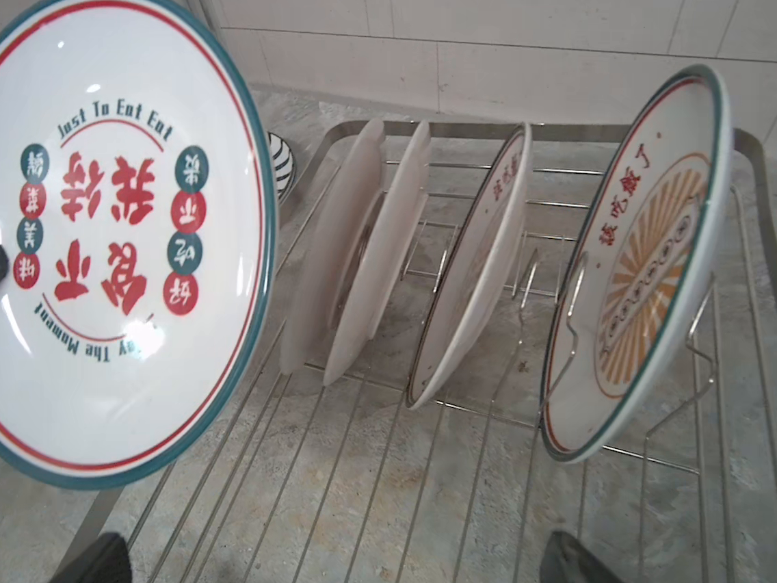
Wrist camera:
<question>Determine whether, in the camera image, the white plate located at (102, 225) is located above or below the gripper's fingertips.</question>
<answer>In the camera image, the white plate located at (102, 225) is above the gripper's fingertips.</answer>
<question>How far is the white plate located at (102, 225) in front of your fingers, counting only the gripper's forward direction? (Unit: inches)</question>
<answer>Looks like 5.6 inches.</answer>
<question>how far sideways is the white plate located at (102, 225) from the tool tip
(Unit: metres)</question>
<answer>0.099 metres left, more or less.</answer>
